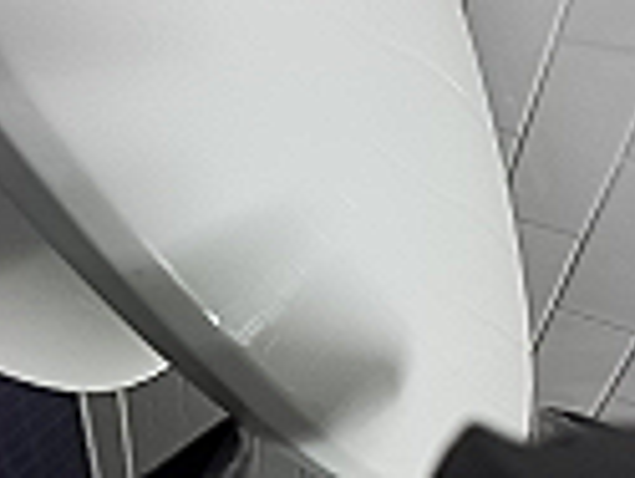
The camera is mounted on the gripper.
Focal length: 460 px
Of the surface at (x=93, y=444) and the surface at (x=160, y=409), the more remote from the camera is the surface at (x=93, y=444).
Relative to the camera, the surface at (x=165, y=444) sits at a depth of 89 cm.
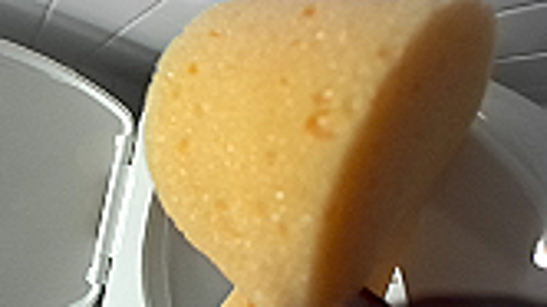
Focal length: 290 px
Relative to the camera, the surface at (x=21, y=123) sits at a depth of 37 cm.
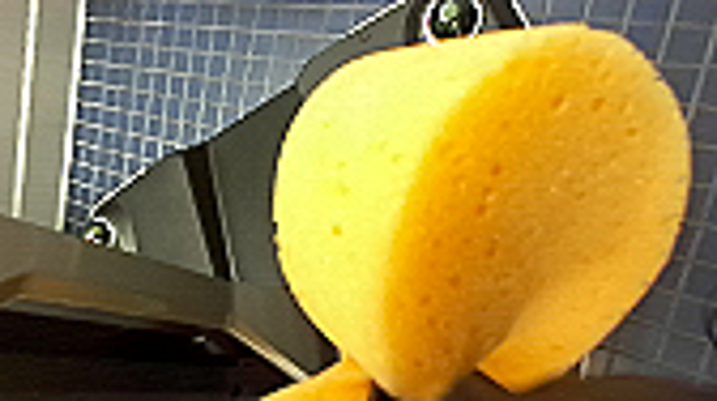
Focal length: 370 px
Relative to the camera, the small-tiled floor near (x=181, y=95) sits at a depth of 84 cm.
